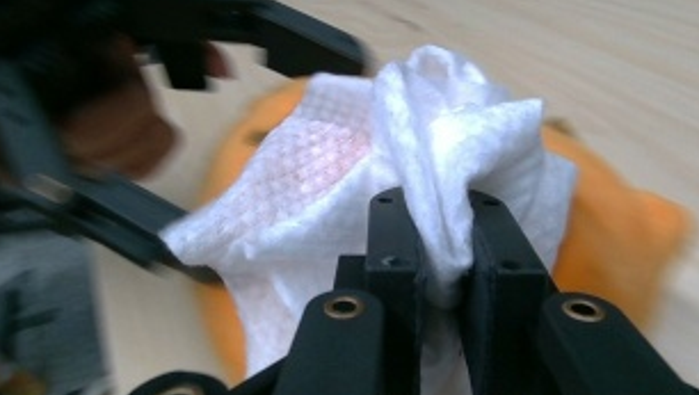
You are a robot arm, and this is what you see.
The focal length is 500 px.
is the surface at (x=483, y=316) behind the surface at (x=633, y=10) depth-wise
Reply YES or NO.
NO.
is the surface at (x=309, y=389) behind the surface at (x=209, y=355) depth-wise
Reply YES or NO.
NO.
is the surface at (x=17, y=103) behind the surface at (x=311, y=35) depth-wise
Reply YES or NO.
NO.
At what distance from the camera does the surface at (x=62, y=247) appear in cm?
143.7 cm.
